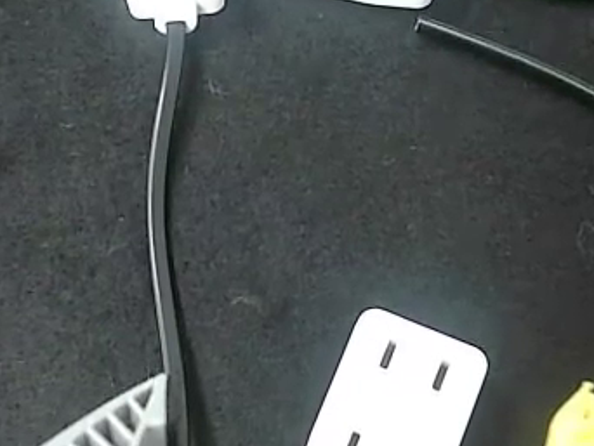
distance from camera to the white double outlet @ <391, 441> (cm) ... 16
camera range to the spot at <532, 143> (cm) ... 21
far object the spot at <534, 384> vs the spot at <264, 47> ... spot at <264, 47>
true distance the spot at <567, 103> to the white double outlet @ <391, 441> (cm) ... 10
distance the spot at <532, 143> to the spot at <264, 47> (cm) ... 7
